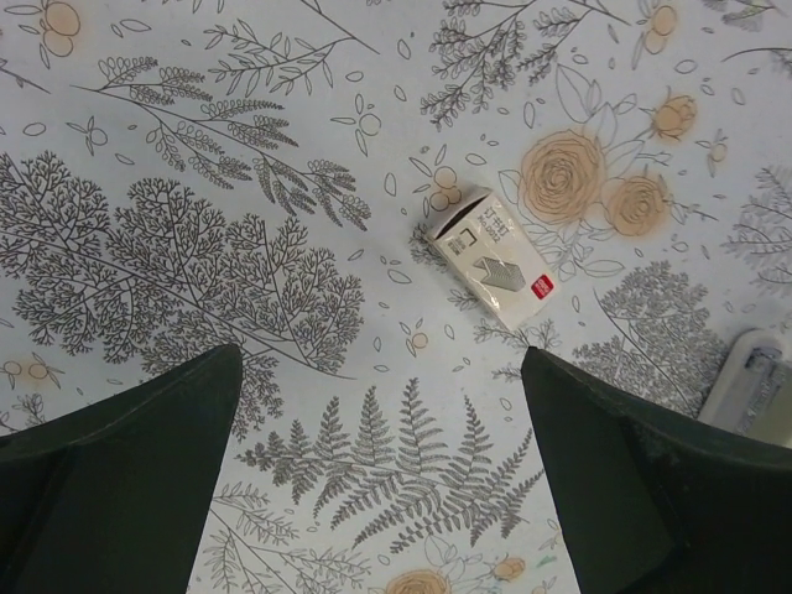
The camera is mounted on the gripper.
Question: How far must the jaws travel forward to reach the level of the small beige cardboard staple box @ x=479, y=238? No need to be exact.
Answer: 2 in

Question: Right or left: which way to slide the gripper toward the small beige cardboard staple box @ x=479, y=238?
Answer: Right

